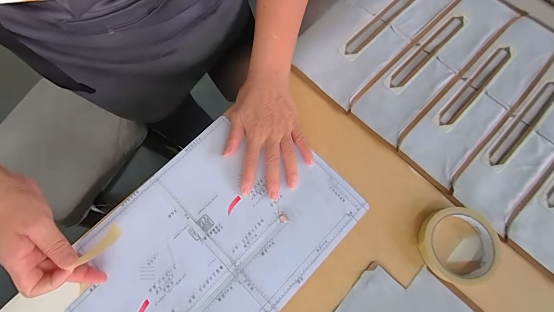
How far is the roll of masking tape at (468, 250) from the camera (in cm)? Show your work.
Edge pixels: (418, 244), (499, 244)
Actual size: about 10.5 cm
Size in the image = 499 - 418 = 81 px
Focal length: about 280 px
Depth = focal length * actual size / size in the image = 280 * 10.5 / 81 = 36.3 cm
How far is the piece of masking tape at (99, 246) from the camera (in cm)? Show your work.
Edge pixels: (116, 223), (72, 268)
Actual size: about 7.4 cm
Size in the image = sqrt((116 - 72)^2 + (268 - 223)^2) = 63 px
Depth = focal length * actual size / size in the image = 280 * 7.4 / 63 = 32.9 cm
